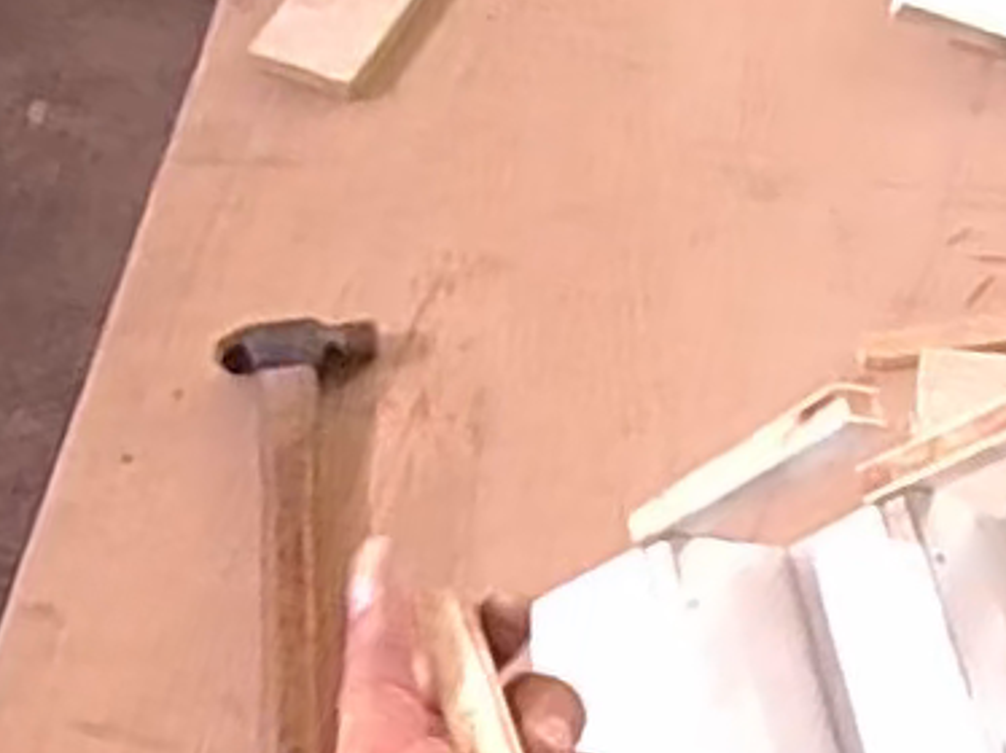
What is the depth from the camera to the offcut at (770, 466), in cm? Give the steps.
Edges: (627, 530), (876, 395)
Physical size parallel to the image plane ≈ 12.8 cm
Apparent size = sqrt((876 - 627)^2 + (530 - 395)^2) = 283 px
Focal length ≈ 1590 px
Distance = focal length * physical size / apparent size = 1590 * 12.8 / 283 = 71.9 cm
